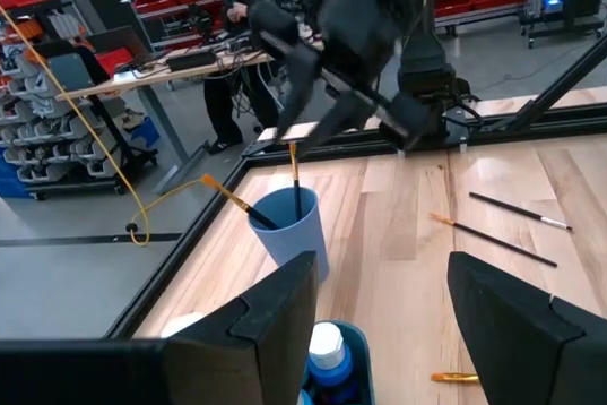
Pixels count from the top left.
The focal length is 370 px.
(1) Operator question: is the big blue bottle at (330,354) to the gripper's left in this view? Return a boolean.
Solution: true
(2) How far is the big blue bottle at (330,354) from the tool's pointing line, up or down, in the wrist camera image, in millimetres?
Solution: In the gripper's frame, the big blue bottle at (330,354)'s up/down displacement from the approach line is 133 mm down.
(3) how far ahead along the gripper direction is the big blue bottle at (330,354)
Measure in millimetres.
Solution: In the pointing direction, the distance still to close between the jaws and the big blue bottle at (330,354) is 113 mm.
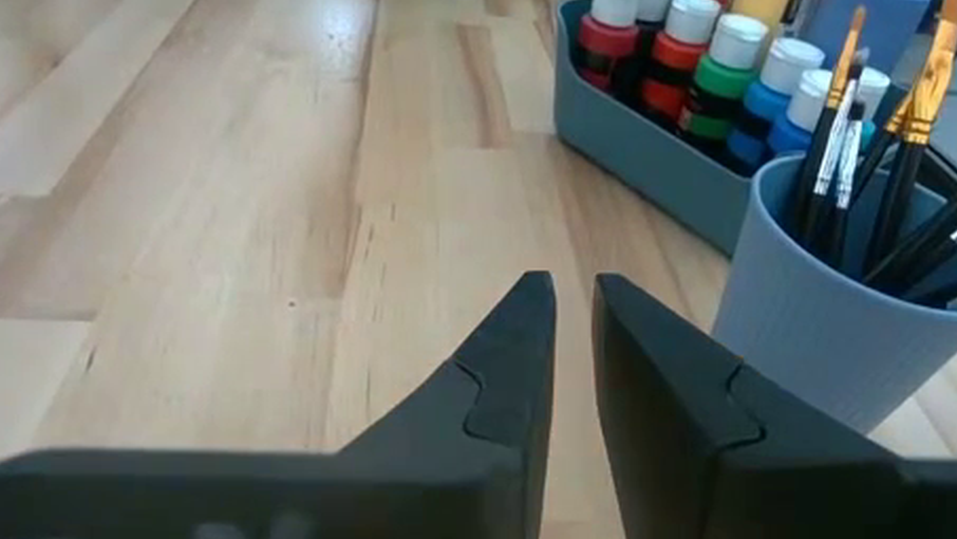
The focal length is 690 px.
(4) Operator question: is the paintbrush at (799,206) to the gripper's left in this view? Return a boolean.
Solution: false
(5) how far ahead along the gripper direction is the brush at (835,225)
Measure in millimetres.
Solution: In the pointing direction, the distance still to close between the jaws and the brush at (835,225) is 119 mm.
